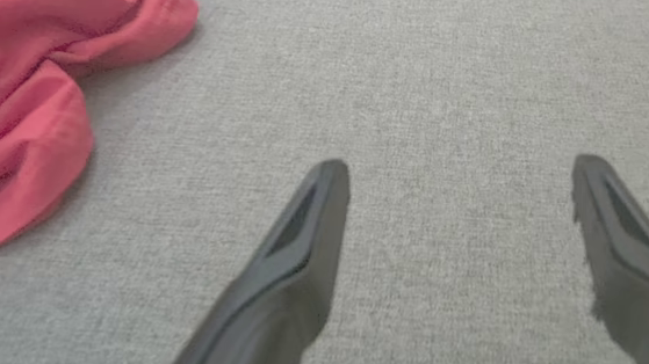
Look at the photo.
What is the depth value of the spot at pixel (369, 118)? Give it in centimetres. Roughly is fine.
Seen from the camera, the spot at pixel (369, 118) lies at a depth of 24 centimeters.
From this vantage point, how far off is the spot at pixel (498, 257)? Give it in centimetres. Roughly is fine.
The distance from the camera to the spot at pixel (498, 257) comes out to 19 centimeters.
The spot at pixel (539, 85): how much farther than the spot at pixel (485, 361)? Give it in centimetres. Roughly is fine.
The depth gap between the spot at pixel (485, 361) and the farther spot at pixel (539, 85) is 8 centimeters.
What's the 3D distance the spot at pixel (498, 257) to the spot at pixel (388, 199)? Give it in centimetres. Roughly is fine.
Going straight from the spot at pixel (498, 257) to the spot at pixel (388, 199) covers 4 centimeters.
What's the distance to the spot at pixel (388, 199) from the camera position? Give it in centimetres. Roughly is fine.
Looking through the camera, the spot at pixel (388, 199) is about 21 centimeters away.
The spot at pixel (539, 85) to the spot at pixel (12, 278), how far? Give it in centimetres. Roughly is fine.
Going straight from the spot at pixel (539, 85) to the spot at pixel (12, 278) covers 21 centimeters.
